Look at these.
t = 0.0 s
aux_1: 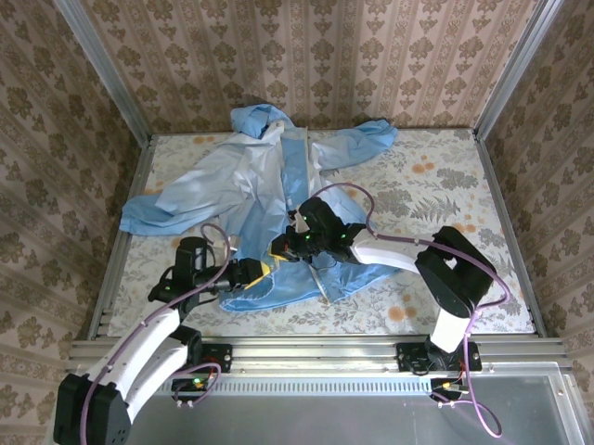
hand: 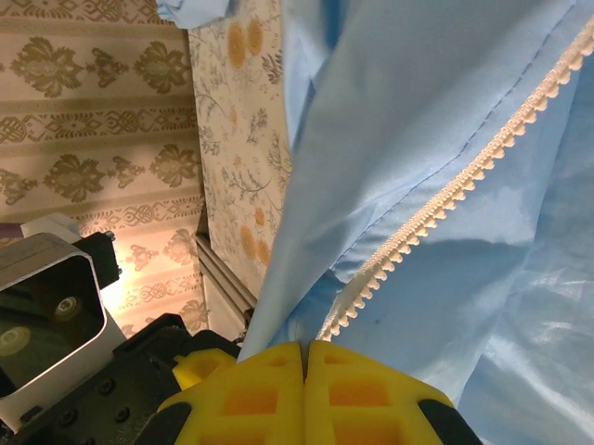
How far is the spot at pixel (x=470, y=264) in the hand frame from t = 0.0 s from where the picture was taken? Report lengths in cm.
15.5cm
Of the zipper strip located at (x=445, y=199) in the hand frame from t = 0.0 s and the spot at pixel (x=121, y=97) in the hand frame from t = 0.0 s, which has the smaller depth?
The zipper strip located at (x=445, y=199) in the hand frame from t = 0.0 s
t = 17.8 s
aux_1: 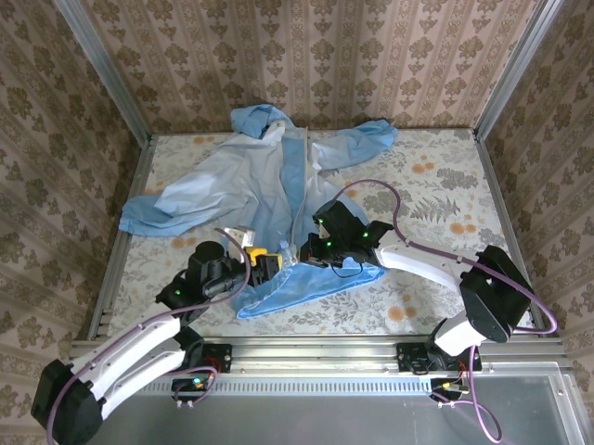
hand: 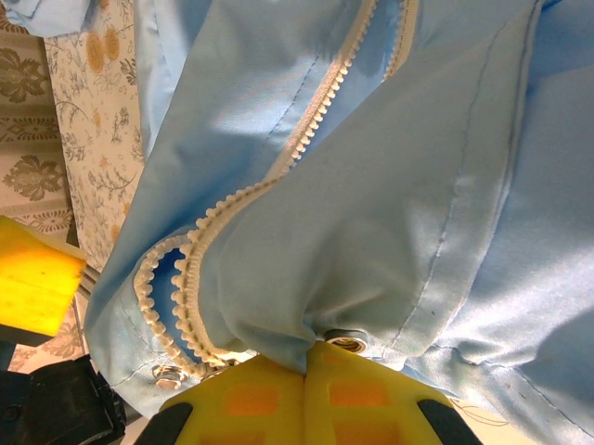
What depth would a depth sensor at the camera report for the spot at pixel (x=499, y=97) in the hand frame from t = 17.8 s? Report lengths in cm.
9.1cm
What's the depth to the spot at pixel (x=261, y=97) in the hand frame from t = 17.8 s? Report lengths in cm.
13.8cm
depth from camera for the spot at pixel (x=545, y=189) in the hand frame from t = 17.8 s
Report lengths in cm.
9.4cm
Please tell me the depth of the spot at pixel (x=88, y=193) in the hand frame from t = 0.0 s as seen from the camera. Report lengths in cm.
51.3cm
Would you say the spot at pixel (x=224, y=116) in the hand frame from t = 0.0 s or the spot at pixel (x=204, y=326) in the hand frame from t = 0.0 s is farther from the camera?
The spot at pixel (x=204, y=326) in the hand frame from t = 0.0 s
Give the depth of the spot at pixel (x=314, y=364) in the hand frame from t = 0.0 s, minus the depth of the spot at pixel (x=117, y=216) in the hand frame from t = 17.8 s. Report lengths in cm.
-33.7cm
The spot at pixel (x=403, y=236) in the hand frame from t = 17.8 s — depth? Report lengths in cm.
8.8cm
